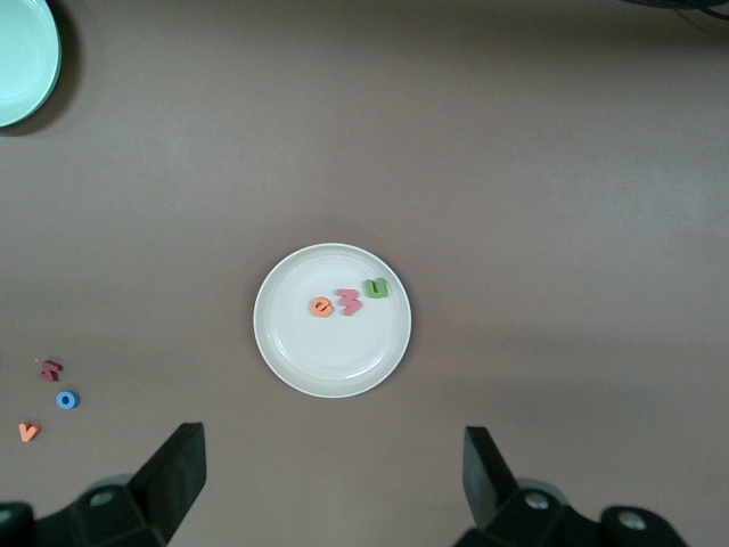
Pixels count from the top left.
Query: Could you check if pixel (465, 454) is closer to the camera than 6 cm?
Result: No
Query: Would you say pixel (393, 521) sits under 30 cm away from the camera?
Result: No
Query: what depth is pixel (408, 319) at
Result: I'd say 56.1 cm.
